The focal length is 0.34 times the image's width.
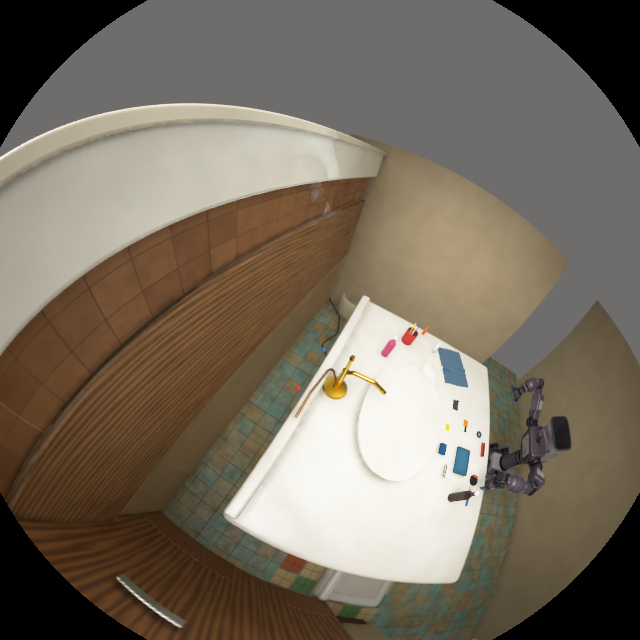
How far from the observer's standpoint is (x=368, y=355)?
170.3cm

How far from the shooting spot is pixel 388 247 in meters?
2.468

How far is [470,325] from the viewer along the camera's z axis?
98.15 inches

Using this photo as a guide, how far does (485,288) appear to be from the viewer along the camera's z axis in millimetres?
2122

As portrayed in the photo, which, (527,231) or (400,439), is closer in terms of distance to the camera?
(400,439)

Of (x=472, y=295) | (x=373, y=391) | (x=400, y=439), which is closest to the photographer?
(x=400, y=439)

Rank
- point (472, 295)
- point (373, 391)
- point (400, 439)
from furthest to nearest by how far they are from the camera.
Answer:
point (472, 295)
point (373, 391)
point (400, 439)

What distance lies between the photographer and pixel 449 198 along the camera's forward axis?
1.780 metres

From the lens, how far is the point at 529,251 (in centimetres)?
157.2

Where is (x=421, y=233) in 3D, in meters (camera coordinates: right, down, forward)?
(1.152, -0.982, 2.172)

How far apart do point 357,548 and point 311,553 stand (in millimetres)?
258

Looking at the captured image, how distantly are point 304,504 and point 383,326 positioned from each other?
1586mm

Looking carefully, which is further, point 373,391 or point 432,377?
point 432,377

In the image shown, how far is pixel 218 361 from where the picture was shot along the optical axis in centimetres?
108.4

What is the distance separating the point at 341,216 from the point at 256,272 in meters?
1.129

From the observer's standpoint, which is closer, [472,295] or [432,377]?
[432,377]

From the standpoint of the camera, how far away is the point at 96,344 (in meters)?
0.399

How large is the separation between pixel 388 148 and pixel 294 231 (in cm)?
164.4

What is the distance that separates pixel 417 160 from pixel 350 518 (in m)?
3.004

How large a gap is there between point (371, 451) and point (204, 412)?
1.113m

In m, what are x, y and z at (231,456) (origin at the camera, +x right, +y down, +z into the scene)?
(-0.811, 1.250, 1.624)

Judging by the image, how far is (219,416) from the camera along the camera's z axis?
1.537 m

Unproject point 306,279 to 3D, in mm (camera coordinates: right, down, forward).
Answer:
(-112, -337, 1798)
